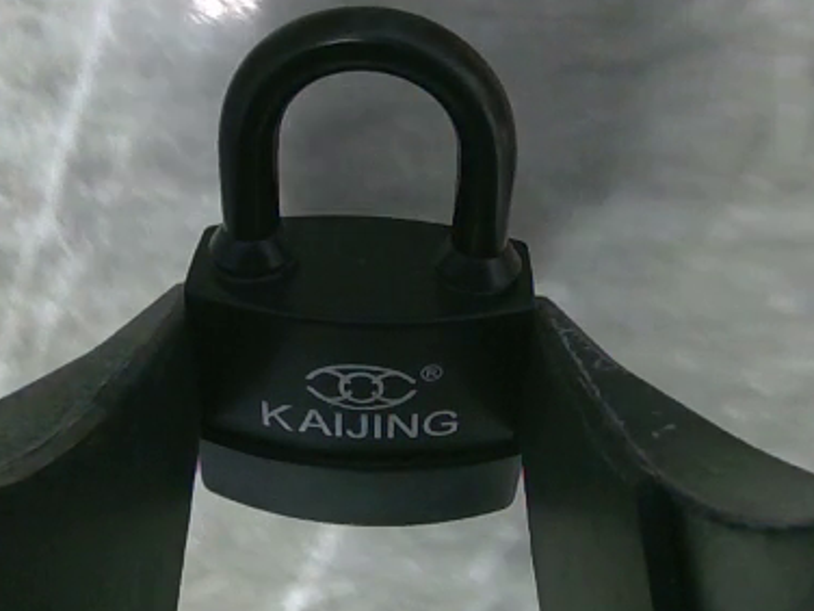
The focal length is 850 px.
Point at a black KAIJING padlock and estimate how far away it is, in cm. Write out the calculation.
Position in the image: (358, 341)
Endpoints: (191, 266), (529, 266)
Size in pixels = 529 - 191 = 338 px
Physical size ≈ 5.2 cm
Depth = focal length * physical size / size in pixels = 850 * 5.2 / 338 = 13.1 cm
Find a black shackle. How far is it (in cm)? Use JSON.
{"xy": [334, 42], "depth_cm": 10.8}
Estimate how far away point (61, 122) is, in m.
0.17
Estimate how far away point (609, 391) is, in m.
0.10
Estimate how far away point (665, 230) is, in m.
0.18
